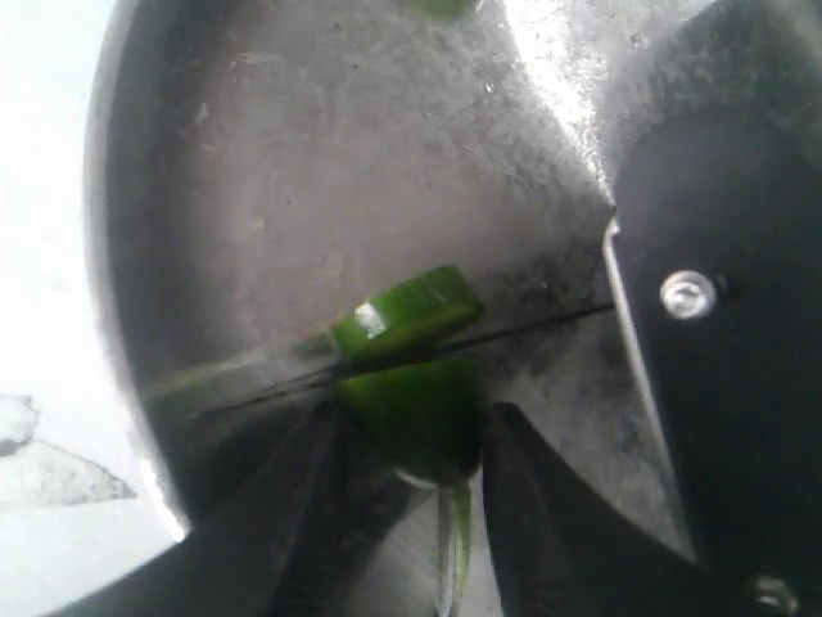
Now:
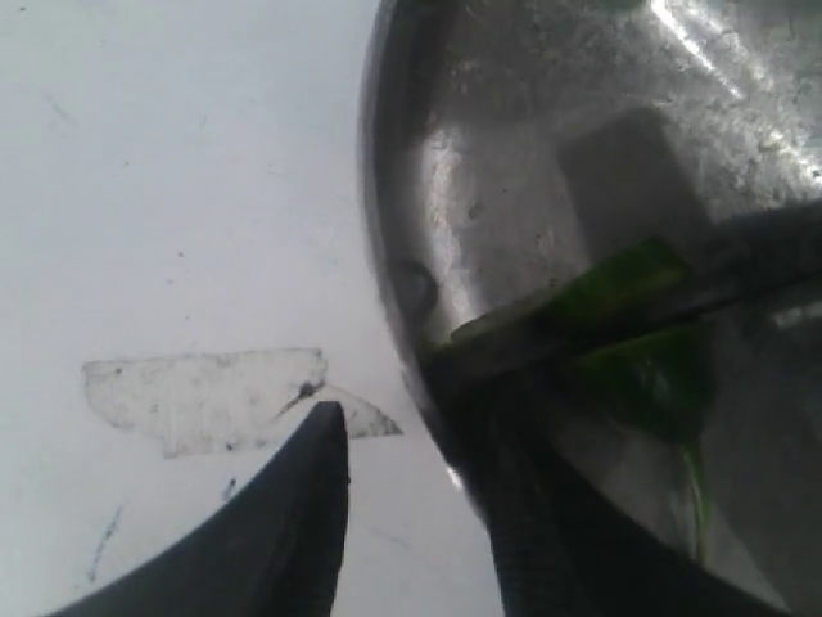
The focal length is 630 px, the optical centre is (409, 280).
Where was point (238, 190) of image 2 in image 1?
out of view
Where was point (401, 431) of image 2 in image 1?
[134, 493]
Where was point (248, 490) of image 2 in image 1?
on the gripper
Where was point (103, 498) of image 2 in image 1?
out of view
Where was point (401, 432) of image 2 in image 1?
[133, 494]
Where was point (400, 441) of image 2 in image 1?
[131, 505]
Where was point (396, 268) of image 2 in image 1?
[141, 296]
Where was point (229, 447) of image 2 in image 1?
out of view
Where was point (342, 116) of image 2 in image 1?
[85, 108]
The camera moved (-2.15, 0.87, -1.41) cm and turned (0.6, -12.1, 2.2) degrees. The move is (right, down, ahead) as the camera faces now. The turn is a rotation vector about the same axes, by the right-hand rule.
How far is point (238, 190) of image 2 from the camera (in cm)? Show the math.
Match in image 1: out of view, so can't triangulate
Depth by eye ≈ 14.4 cm
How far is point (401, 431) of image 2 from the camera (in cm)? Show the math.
Match in image 1: (134, 493)
Lens distortion: small
Corrected for the turn = (134, 493) rotated by (-0.6, 12.1, -2.2) degrees = (288, 494)
Disparity in x = 288 - 401 = -113 px
Pixels from centre = 288 - 409 = -121 px
Depth = (focal length × move right - pixels from centre × move ahead) / disparity = (630 × (-2.15) - (-121) × (-1.41)) / (-113) = (-1354.5 - 170.61) / (-113) = -1525.11 / (-113) = 13.5 cm
